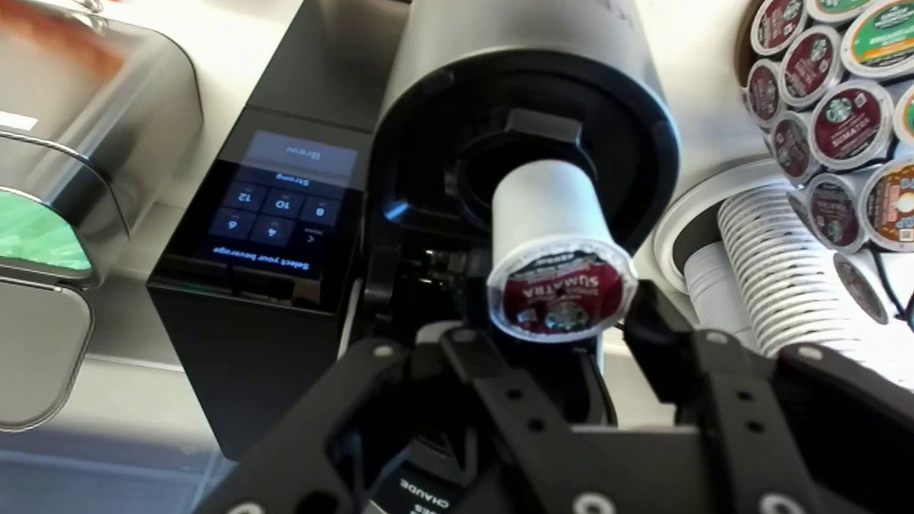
Q1. Give me the longest visible dimension of the white container seen at (563, 279).
A. 121mm
B. 62mm
A1. B.

Q2. What distance is the white container seen at (563, 279) from the camera at?
A. 277mm
B. 494mm
C. 156mm
D. 88mm
A2. C.

Q3. Teleop here, how wide is the white container seen at (563, 279) so I can set the jaws?
A. 95mm
B. 39mm
C. 61mm
D. 148mm
A3. B.

